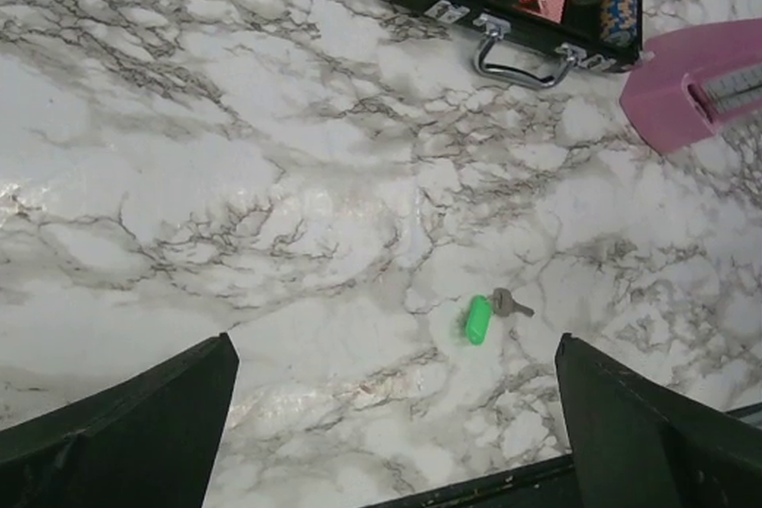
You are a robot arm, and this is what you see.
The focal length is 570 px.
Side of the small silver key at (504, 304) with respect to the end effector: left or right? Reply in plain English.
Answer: To reach the small silver key at (504, 304), the hand has to go right.
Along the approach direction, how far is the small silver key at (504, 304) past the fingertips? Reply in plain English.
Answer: The approach depth from the fingertips to the small silver key at (504, 304) is about 231 mm.
